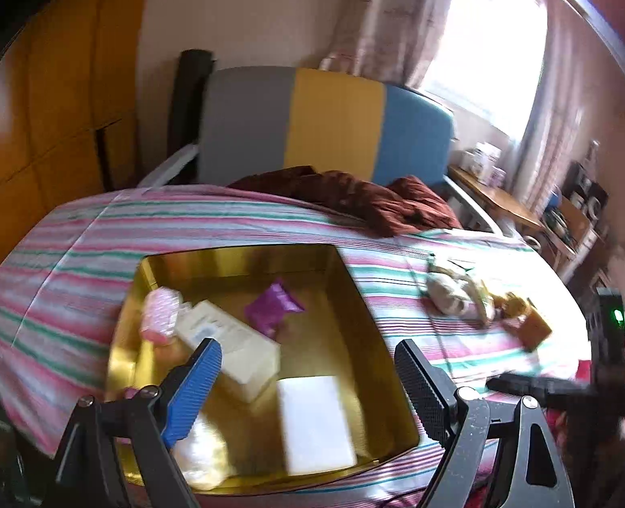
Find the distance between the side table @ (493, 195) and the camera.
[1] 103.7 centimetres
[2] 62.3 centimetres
1
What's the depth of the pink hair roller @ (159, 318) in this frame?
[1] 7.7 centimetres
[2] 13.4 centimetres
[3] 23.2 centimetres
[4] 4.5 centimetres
3
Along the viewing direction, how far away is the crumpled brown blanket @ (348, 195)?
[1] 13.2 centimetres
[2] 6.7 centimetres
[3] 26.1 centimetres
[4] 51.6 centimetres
4
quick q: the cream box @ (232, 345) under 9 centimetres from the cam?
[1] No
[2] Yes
1
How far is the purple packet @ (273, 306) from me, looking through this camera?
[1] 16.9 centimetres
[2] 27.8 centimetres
2
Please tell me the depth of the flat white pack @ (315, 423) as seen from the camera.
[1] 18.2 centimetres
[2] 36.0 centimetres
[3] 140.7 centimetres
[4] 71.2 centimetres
1
